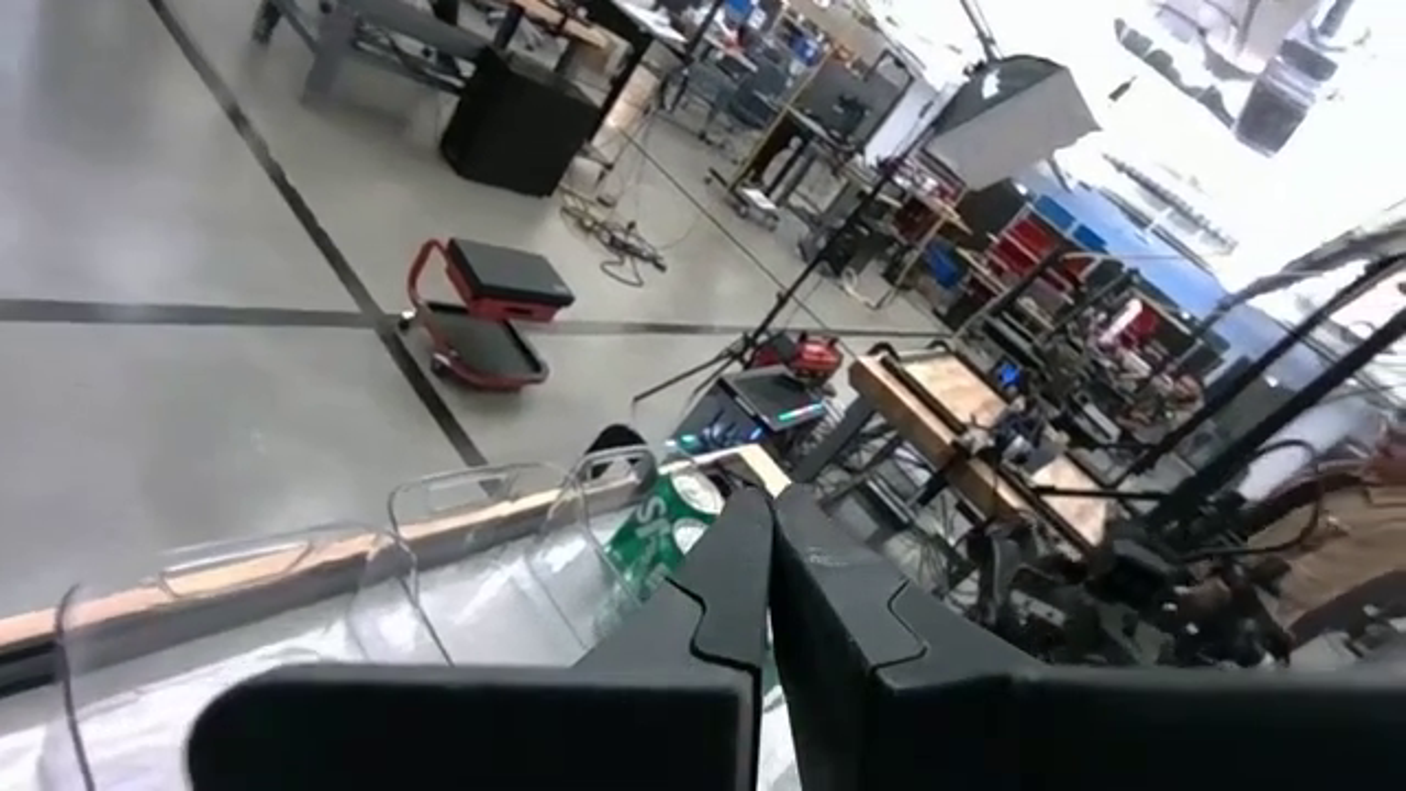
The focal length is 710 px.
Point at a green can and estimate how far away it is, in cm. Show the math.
Location: (666, 524)
Opposite edges: (622, 577), (706, 478)
Apparent size = √((706 - 622)² + (577 - 478)²) = 130 px
Physical size ≈ 11.7 cm
Depth = focal length · physical size / apparent size = 710 · 11.7 / 130 = 63.9 cm
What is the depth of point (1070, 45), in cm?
466.5
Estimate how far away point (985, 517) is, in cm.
179.4
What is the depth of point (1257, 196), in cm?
428.5
